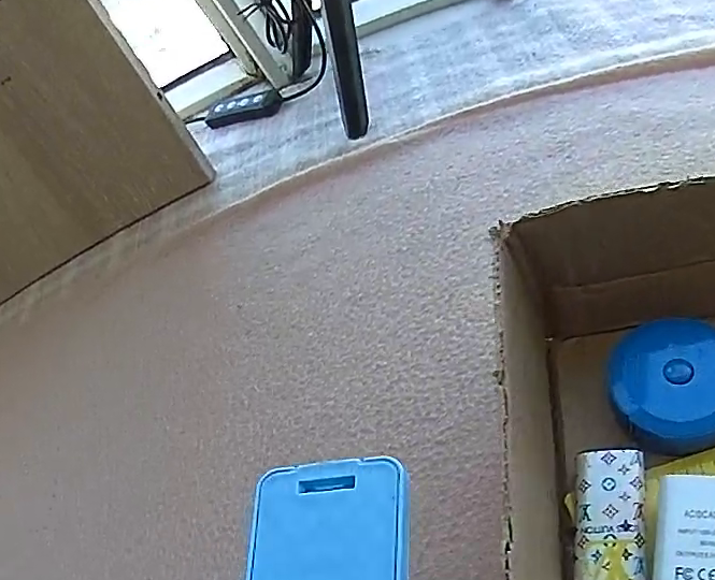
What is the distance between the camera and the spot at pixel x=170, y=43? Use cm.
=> 54.8 centimetres
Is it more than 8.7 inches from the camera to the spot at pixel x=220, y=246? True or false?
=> true
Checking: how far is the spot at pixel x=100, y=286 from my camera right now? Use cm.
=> 45.2 centimetres
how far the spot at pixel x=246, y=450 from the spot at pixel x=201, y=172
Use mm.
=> 247 millimetres
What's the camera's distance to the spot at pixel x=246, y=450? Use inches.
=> 11.4 inches
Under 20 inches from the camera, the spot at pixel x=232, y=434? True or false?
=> true
